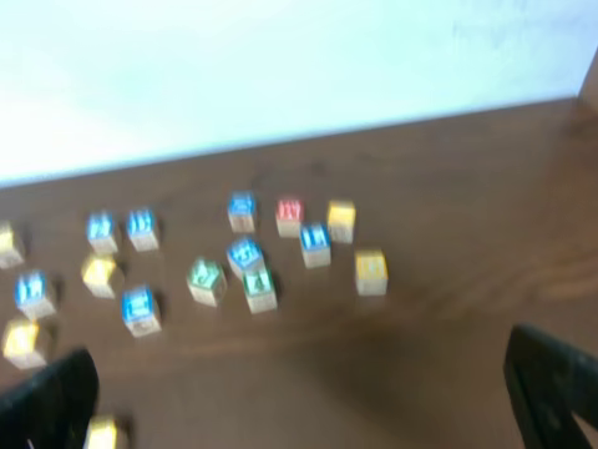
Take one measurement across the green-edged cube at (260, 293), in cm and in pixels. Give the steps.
Real size ~ 4.4 cm
Edge pixels: (255, 271), (265, 311)
Size in pixels = sqrt((265 - 255)**2 + (311 - 271)**2) = 41 px
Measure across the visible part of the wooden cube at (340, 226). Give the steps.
Real size ~ 4.8 cm
Edge pixels: (339, 242), (343, 203)
Size in pixels = sqrt((343 - 339)**2 + (242 - 203)**2) = 39 px
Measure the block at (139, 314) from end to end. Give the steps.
Real size ~ 5.0 cm
Edge pixels: (132, 289), (146, 334)
Size in pixels = sqrt((146 - 132)**2 + (334 - 289)**2) = 47 px
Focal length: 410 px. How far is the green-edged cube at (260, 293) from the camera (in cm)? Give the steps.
Depth = focal length * real size / size in pixels = 410 * 4.4 / 41 = 44.0 cm
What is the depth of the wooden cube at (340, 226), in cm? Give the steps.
Depth = focal length * real size / size in pixels = 410 * 4.8 / 39 = 50.5 cm
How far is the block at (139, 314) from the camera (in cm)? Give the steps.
Depth = focal length * real size / size in pixels = 410 * 5.0 / 47 = 43.6 cm
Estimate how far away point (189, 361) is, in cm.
40.2
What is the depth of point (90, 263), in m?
0.502
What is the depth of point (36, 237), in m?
0.544
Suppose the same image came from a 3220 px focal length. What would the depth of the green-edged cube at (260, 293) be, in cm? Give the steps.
Depth = focal length * real size / size in pixels = 3220 * 4.4 / 41 = 345.6 cm
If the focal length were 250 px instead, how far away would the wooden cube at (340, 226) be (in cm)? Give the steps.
Depth = focal length * real size / size in pixels = 250 * 4.8 / 39 = 30.8 cm
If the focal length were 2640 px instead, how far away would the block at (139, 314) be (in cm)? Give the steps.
Depth = focal length * real size / size in pixels = 2640 * 5.0 / 47 = 280.9 cm
